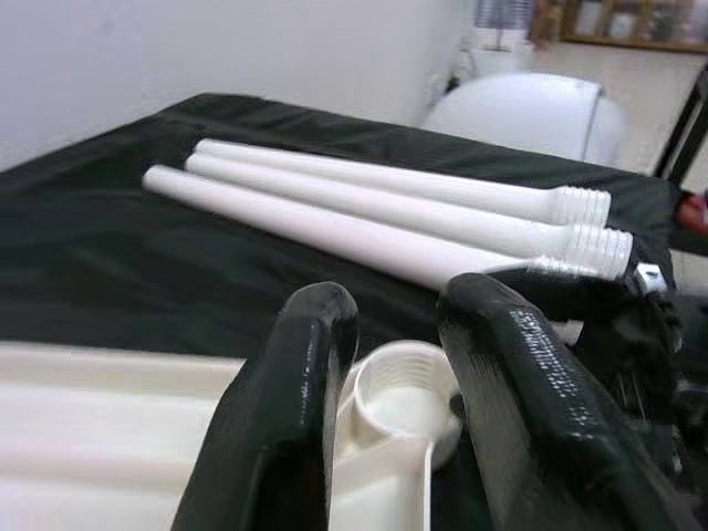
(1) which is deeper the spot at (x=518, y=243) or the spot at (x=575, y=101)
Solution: The spot at (x=575, y=101).
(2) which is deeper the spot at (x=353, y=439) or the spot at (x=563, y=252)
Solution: The spot at (x=563, y=252).
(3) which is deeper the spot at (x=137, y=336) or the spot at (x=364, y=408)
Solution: The spot at (x=137, y=336).
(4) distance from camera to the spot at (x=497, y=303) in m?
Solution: Approx. 0.076 m.
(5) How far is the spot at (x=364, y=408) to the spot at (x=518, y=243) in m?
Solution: Approx. 0.172 m.
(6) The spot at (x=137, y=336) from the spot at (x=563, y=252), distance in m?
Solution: Approx. 0.271 m.
